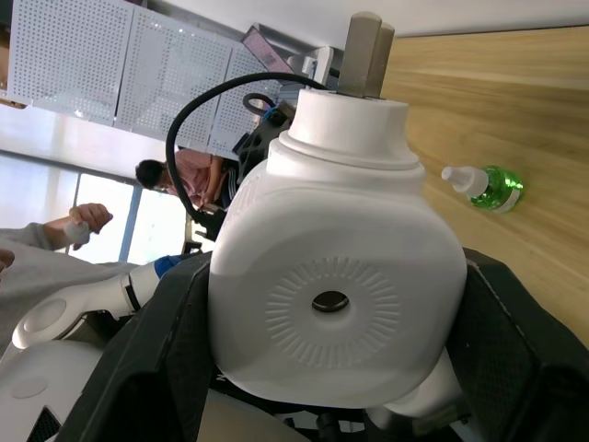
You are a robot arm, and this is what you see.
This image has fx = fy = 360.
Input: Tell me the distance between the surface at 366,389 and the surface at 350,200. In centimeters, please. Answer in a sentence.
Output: Measured in 3D, the distance from the surface at 366,389 to the surface at 350,200 is 4.8 centimeters.
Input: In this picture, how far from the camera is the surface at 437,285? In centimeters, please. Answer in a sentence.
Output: The estimated depth of the surface at 437,285 from the camera is 7.6 centimeters.
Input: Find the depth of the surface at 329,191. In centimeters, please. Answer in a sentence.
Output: From the viewpoint of this photo, the surface at 329,191 is 7.2 centimeters away.
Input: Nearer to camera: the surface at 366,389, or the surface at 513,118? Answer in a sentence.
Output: Checking the surface at 366,389 against the surface at 513,118, the one with less depth is the surface at 366,389.
